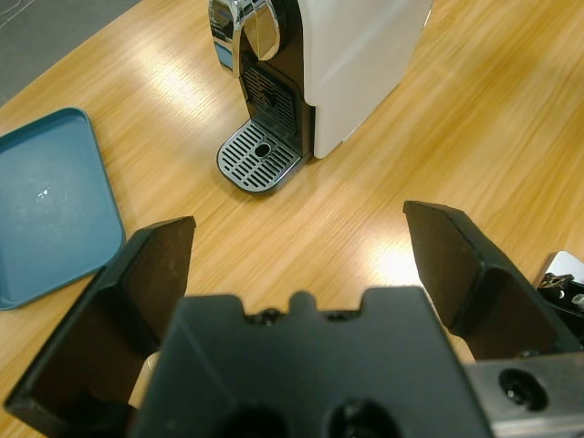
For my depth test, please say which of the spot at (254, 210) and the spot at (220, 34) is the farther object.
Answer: spot at (254, 210)
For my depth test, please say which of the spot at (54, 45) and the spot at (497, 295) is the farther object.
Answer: spot at (54, 45)
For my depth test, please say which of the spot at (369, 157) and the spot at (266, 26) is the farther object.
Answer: spot at (369, 157)
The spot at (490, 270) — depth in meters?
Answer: 0.073
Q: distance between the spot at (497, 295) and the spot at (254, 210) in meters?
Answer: 0.276
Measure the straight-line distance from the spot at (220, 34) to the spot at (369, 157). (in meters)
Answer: 0.215
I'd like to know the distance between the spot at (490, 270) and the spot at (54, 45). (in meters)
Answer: 2.270
